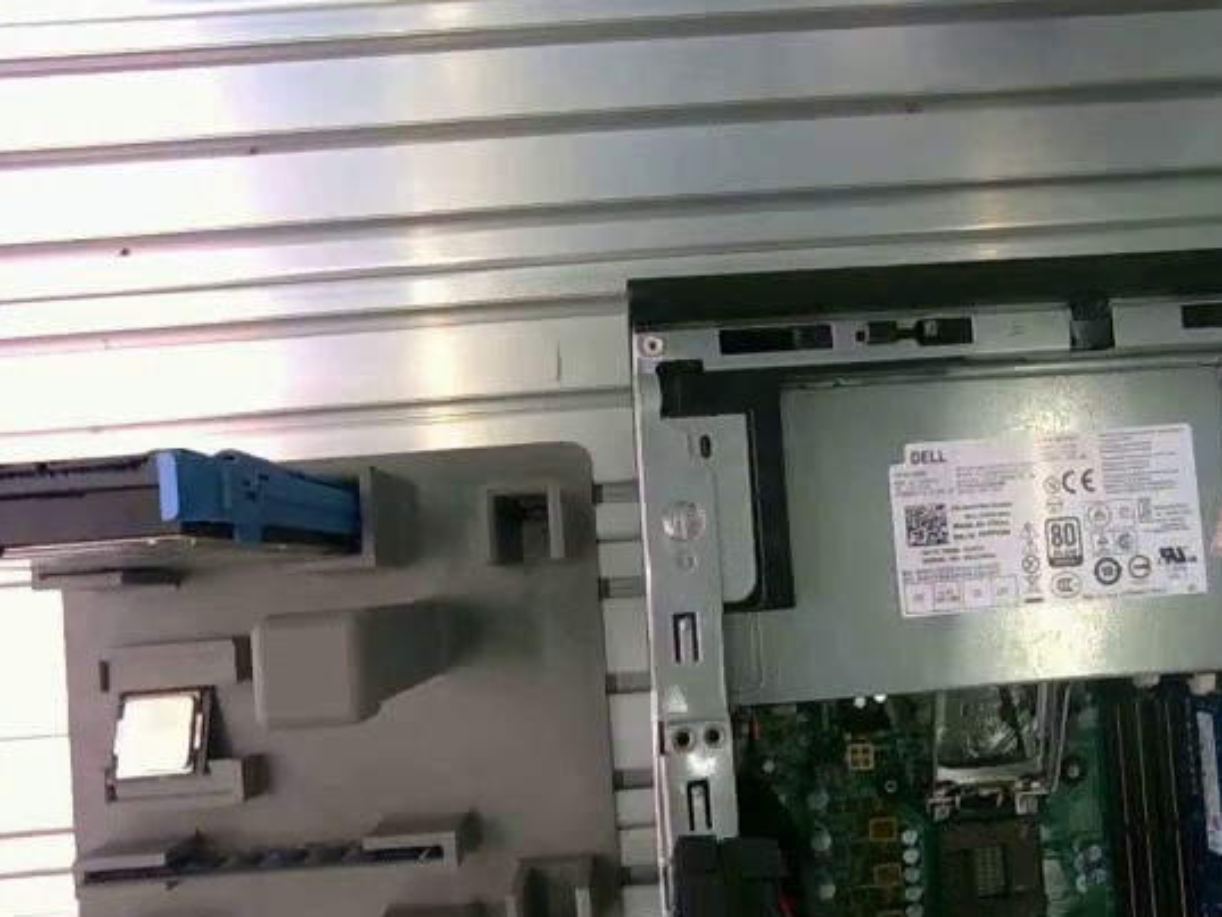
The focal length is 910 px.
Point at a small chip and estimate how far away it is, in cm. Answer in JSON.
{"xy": [160, 736], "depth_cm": 35.3}
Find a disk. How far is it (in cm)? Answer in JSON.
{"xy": [146, 504], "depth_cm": 22.0}
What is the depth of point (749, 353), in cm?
21.2
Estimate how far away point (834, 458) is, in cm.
22.1
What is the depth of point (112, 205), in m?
0.38
